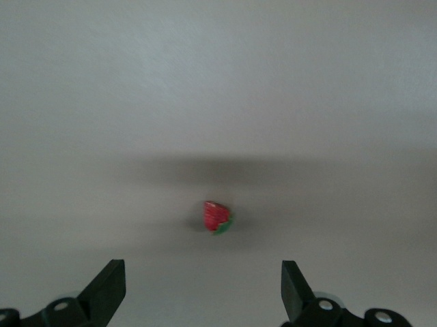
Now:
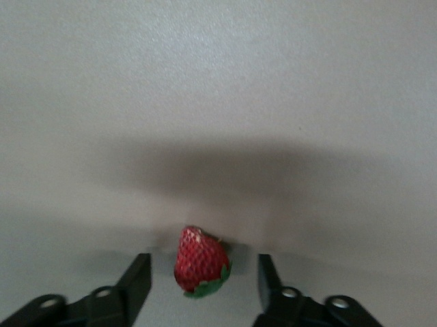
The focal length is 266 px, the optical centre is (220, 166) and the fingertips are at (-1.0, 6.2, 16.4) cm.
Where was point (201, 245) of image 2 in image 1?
[216, 208]
